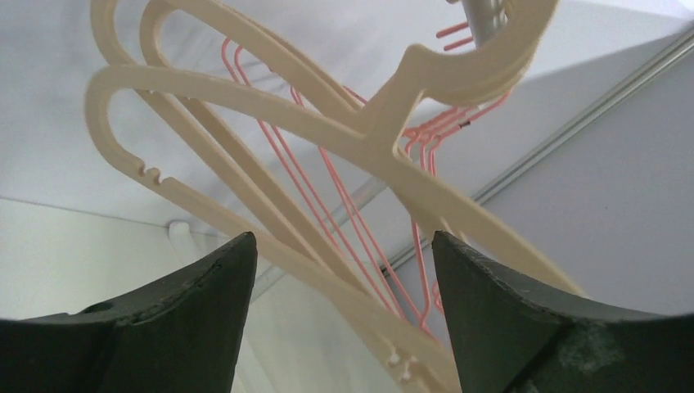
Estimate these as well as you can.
**Estimate depth: point 394,357.**
0.25 m

**Can you tell how far point 94,343 is from the camera?**
0.05 m

**Along the viewing direction, how far away is point 375,257?**
1.02 m

